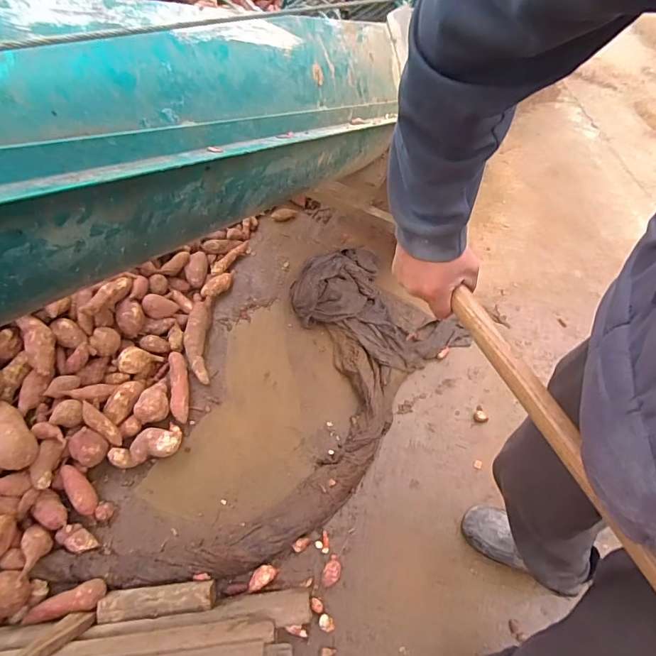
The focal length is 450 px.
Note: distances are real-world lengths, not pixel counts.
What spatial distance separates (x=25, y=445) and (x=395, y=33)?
1.388 meters

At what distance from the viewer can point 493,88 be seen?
35.8 cm

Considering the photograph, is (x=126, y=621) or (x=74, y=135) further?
(x=126, y=621)

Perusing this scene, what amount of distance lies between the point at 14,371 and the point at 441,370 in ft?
4.066

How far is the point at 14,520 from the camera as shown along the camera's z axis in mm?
1111

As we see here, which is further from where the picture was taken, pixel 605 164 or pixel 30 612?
pixel 605 164

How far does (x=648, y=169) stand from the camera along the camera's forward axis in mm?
2113

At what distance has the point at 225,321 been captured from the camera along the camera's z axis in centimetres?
156.8

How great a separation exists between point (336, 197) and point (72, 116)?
1.319 m

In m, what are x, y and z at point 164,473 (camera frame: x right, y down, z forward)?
(-0.460, 0.408, 1.264)

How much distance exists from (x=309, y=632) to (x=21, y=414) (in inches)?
36.58

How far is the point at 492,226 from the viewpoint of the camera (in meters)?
1.842

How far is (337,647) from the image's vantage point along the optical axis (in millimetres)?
1003

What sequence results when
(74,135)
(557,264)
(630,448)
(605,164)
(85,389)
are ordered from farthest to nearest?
(605,164) > (557,264) > (85,389) > (74,135) > (630,448)

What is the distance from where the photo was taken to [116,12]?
0.523m

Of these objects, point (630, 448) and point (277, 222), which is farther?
point (277, 222)

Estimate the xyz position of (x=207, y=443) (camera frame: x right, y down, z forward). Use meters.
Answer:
(-0.353, 0.338, 1.318)

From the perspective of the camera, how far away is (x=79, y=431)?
1.219 meters

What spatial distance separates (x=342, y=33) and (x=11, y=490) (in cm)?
133.5

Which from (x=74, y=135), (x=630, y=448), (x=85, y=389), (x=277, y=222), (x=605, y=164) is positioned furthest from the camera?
(x=605, y=164)

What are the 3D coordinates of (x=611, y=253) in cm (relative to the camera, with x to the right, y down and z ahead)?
(110.2, -29.1, 174.7)

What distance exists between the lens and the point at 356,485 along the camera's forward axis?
1213mm

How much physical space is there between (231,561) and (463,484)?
2.070 feet
